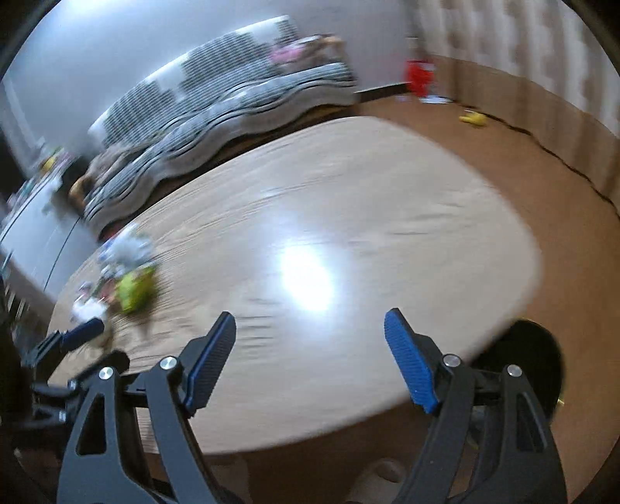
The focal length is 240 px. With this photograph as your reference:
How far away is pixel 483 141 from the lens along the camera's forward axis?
1.007 metres

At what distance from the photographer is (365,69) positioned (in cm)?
151.9

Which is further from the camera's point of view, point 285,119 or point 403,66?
point 403,66

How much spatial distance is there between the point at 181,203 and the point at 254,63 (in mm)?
1289

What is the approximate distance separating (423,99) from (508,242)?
202.7cm

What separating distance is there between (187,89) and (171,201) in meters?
1.195

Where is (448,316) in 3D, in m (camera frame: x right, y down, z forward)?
(0.119, 0.054, 0.176)

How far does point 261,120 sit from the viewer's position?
0.926 meters

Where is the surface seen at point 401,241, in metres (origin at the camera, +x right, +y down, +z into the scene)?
(0.095, -0.014, 0.239)

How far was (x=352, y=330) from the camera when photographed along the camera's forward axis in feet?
0.645

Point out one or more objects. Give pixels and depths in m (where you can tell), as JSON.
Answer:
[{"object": "yellow toy", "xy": [475, 118], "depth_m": 1.101}, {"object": "table", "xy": [349, 194], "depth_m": 0.308}, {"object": "striped sofa", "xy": [217, 113], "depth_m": 0.894}, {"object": "black bin", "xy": [535, 357]}]

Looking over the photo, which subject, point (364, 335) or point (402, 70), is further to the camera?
point (402, 70)

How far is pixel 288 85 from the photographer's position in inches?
34.70

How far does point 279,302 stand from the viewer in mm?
234

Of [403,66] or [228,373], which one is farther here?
[403,66]

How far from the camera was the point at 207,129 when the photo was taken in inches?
34.74

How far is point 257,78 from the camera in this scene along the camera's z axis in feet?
3.816

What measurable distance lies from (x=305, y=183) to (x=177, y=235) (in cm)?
24.1
